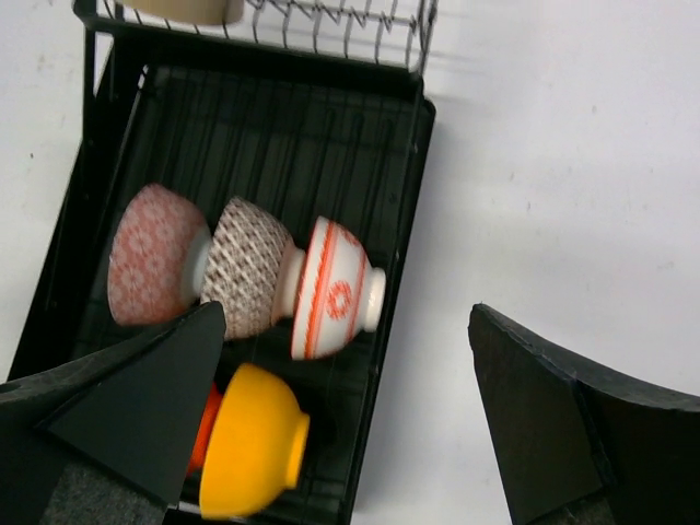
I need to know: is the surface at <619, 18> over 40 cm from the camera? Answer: yes
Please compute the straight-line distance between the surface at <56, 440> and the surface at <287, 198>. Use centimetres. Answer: I'd say 37.3 cm.
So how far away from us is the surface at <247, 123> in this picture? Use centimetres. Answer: About 44.1 cm from the camera.
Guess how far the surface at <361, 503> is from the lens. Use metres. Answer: It's 0.414 m away.
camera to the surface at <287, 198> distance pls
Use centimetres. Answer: About 43.1 cm.
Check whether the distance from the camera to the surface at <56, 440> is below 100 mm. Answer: yes
